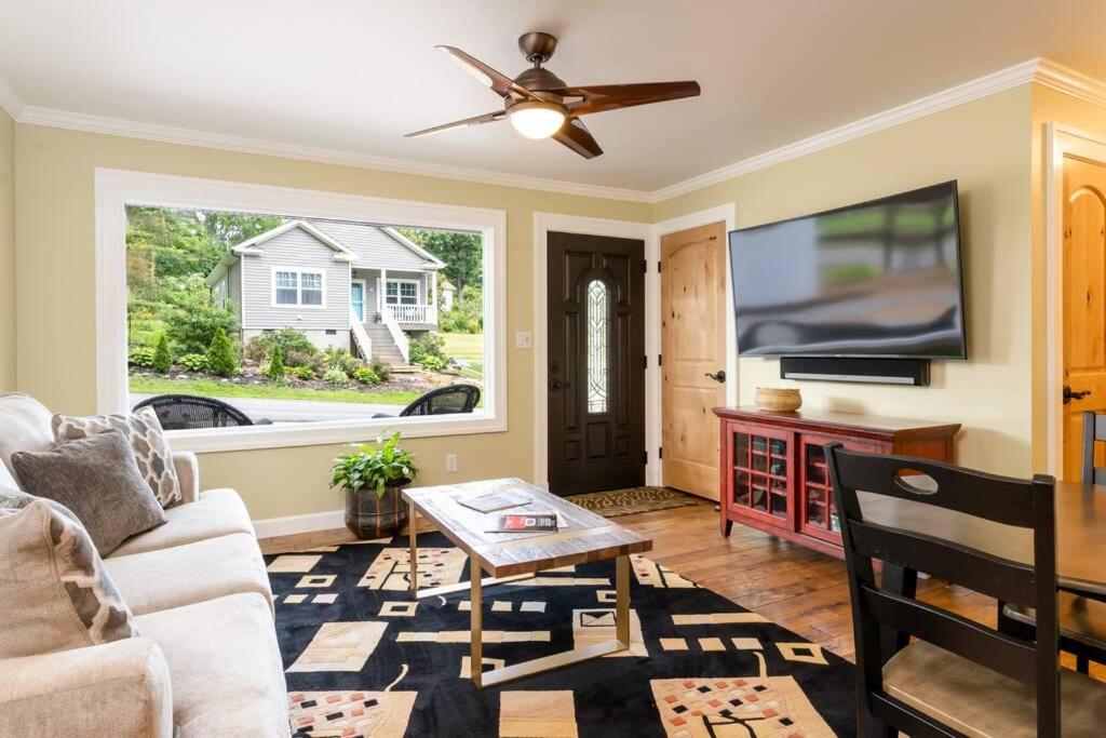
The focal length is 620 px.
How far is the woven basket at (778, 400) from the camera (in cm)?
357.6
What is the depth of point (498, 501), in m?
2.636
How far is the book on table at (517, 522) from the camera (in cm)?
230.9
